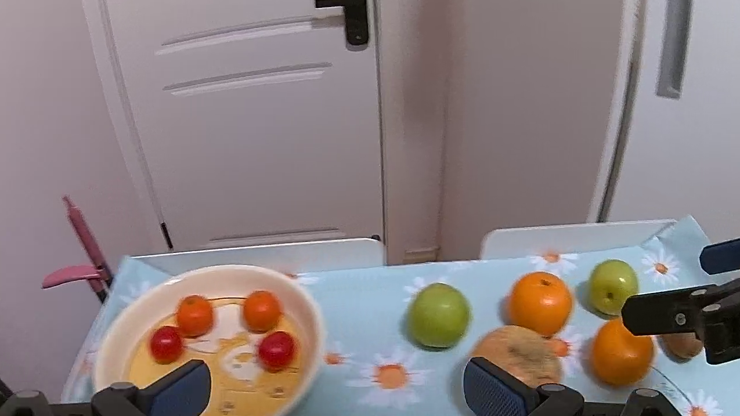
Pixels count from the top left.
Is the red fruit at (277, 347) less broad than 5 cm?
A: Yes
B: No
A
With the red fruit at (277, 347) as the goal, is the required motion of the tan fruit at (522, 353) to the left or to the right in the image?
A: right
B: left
B
